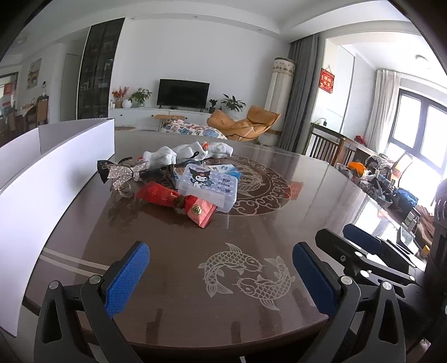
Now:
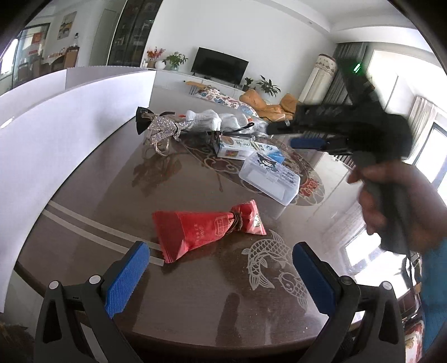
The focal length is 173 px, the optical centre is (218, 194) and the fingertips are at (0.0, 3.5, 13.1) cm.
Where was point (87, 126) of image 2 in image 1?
[62, 184]
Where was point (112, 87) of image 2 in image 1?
[79, 144]
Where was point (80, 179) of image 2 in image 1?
[66, 227]
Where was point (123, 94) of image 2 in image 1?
[89, 148]
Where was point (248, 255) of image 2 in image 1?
[204, 268]
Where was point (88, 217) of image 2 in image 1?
[79, 257]
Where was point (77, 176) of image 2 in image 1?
[64, 225]
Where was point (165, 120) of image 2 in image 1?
[121, 167]
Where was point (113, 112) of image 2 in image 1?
[83, 166]
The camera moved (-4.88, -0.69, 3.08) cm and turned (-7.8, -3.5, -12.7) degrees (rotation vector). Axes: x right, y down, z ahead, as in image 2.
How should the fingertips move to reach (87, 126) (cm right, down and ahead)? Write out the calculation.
Same point in image 1: (62, 184)
Lens distortion: too large to triangulate
Depth by eye ~ 15.9 cm
Right of the camera ~ -16.7 cm
Down from the camera ~ -8.6 cm
Offset = (right, down, depth) - fingertips = (-16.7, -8.6, 15.9) - (0.0, 3.5, 13.1) = (-16.7, -12.1, 2.8) cm
Between the fingers? no
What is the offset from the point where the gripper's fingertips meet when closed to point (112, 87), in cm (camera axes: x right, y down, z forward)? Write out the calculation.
Same point in image 1: (79, 144)
Lens distortion: too large to triangulate
Depth by eye ~ 17.4 cm
Right of the camera ~ -15.0 cm
Down from the camera ~ -15.1 cm
Offset = (right, down, depth) - fingertips = (-15.0, -15.1, 17.4) - (0.0, 3.5, 13.1) = (-15.0, -18.6, 4.3) cm
Between the fingers? no
